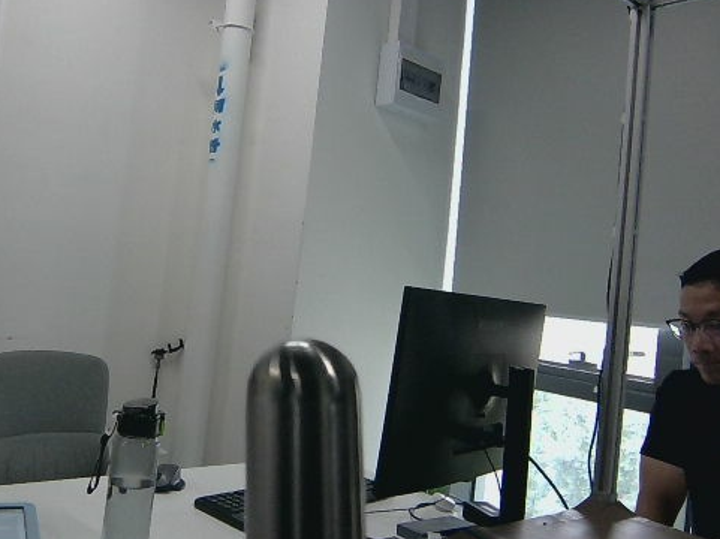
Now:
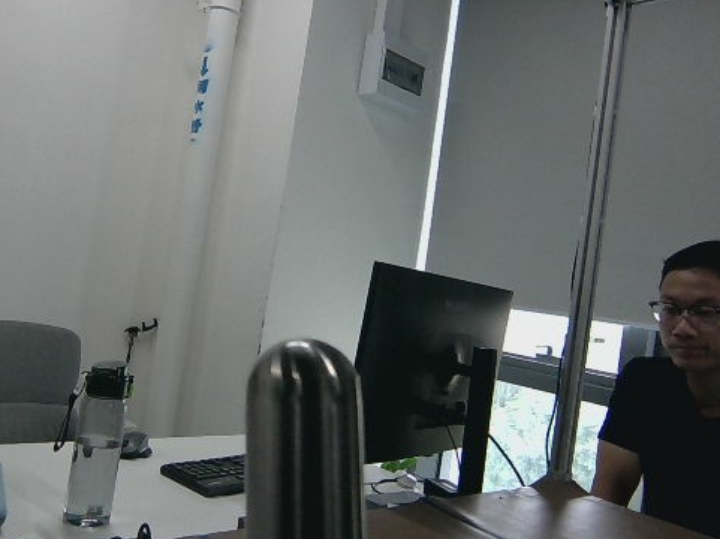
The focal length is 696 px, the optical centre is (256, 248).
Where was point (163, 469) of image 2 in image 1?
[198, 502]
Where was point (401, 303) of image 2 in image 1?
[434, 326]
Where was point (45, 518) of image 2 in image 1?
out of view
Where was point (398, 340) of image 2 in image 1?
[432, 365]
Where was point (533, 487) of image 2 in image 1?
[578, 510]
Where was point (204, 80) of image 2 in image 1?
[220, 99]
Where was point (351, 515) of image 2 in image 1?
on the gripper
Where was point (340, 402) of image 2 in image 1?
on the gripper
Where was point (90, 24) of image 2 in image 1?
[105, 50]
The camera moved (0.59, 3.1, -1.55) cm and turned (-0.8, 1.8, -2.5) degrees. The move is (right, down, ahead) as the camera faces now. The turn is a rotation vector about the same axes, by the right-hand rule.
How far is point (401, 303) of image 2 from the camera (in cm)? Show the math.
Same point in image 1: (434, 326)
Lens distortion: small
Without the rotation = (434, 326) rotated by (0.8, -1.8, 2.5) degrees = (407, 323)
Disparity in y = 323 - 303 = 20 px
Pixels from centre = 323 - 248 = 75 px
Depth = (focal length * move down - pixels from centre * move ahead) / disparity = (696 * 3.1 - 75 * (-1.55)) / 20 = (2157.6 - (-116.25)) / 20 = 2273.85 / 20 = 113.7 cm
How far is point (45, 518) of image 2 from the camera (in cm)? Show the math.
Same point in image 1: out of view, so can't triangulate
Depth ~ 103.1 cm
